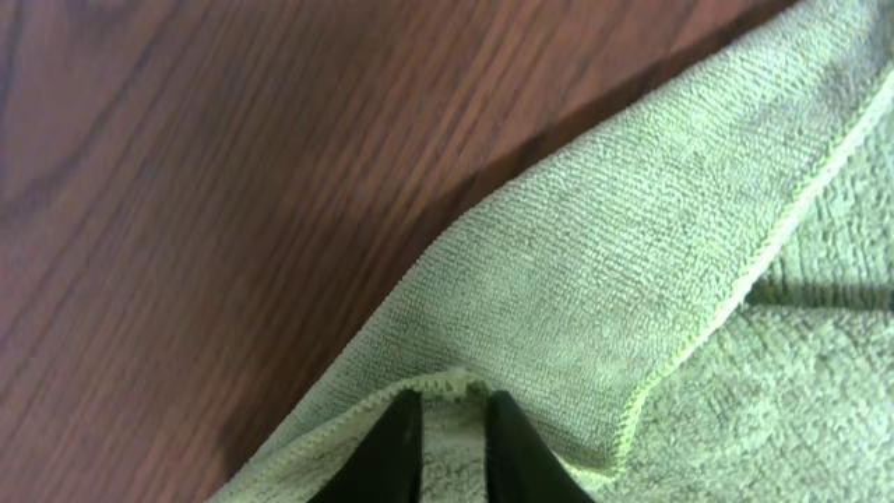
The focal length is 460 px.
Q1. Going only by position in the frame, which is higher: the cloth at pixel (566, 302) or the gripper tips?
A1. The cloth at pixel (566, 302).

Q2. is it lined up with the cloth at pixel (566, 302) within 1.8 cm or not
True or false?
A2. False.

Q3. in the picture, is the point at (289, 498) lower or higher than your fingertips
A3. Lower.

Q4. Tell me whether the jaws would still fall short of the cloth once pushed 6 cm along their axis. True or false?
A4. False.

